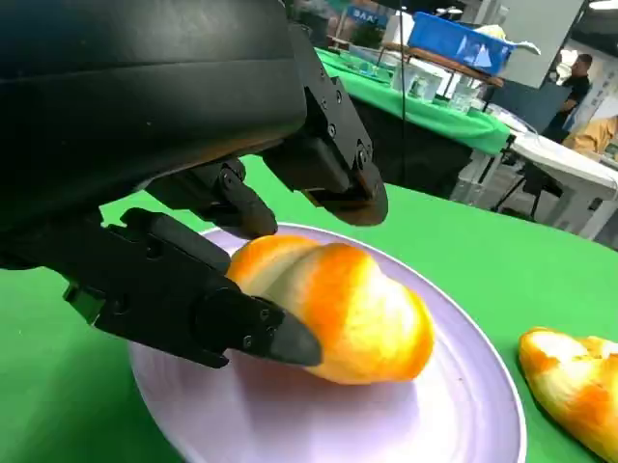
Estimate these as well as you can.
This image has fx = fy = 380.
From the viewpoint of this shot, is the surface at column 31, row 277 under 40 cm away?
Yep.
